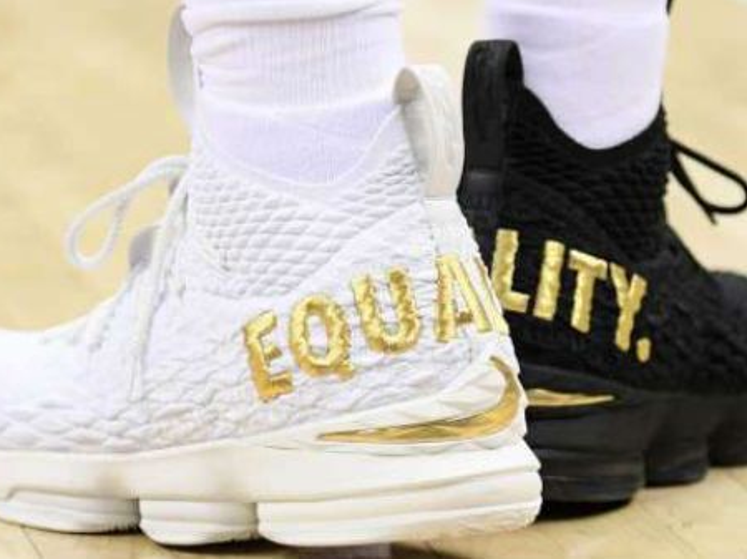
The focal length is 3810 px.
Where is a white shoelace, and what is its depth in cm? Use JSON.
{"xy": [136, 274], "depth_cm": 192.6}
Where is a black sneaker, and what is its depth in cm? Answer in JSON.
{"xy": [618, 302], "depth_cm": 197.7}
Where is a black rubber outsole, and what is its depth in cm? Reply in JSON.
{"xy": [644, 435], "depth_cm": 199.7}
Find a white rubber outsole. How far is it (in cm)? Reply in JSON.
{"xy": [259, 486], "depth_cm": 184.9}
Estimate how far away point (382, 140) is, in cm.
183.4
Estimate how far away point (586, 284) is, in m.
1.964
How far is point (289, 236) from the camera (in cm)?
183.3
